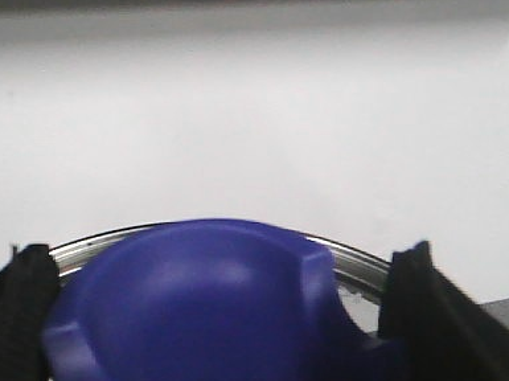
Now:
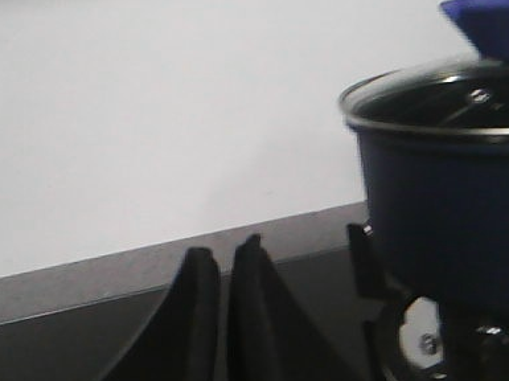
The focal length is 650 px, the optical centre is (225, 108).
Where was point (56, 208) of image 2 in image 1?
out of view
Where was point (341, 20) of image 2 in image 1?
[258, 154]
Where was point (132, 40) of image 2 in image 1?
out of view
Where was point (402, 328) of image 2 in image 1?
out of view
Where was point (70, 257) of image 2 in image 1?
out of view
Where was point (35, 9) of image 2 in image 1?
out of view
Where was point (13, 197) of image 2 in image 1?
out of view
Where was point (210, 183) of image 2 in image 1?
hidden
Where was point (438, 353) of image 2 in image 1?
out of view
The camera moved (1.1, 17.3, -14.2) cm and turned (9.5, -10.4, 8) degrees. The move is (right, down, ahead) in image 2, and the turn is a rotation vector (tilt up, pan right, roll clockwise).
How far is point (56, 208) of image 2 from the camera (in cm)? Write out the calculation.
Same point in image 1: out of view, so can't triangulate
Depth by eye ≈ 56.0 cm
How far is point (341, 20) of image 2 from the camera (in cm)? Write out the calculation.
Same point in image 1: (258, 154)
Lens distortion: small
Without the rotation = (258, 154) rotated by (-9.5, 10.4, -8) degrees = (395, 253)
Parallax in y = 253 - 20 = 233 px
Pixels from centre = 253 - 108 = 145 px
Depth = (focal length * move down - pixels from centre * move ahead) / parallax = (650 * 17.3 - 145 * (-14.2)) / 233 = (11245 - (-2059)) / 233 = 13304 / 233 = 57.1 cm
